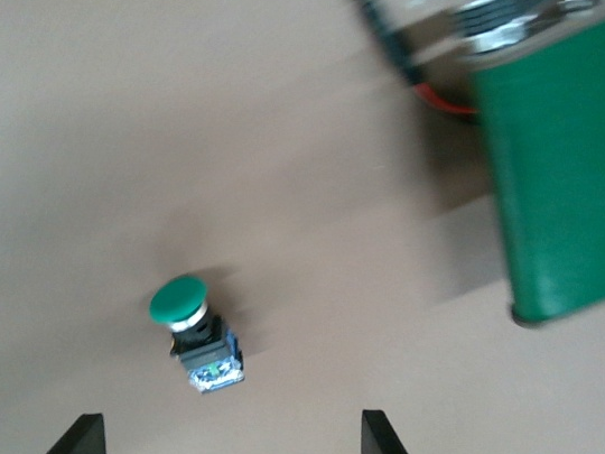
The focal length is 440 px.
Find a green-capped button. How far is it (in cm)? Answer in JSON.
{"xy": [182, 296], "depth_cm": 27.1}
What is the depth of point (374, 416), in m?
0.14
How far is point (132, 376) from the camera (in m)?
0.32
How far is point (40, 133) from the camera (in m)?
0.23
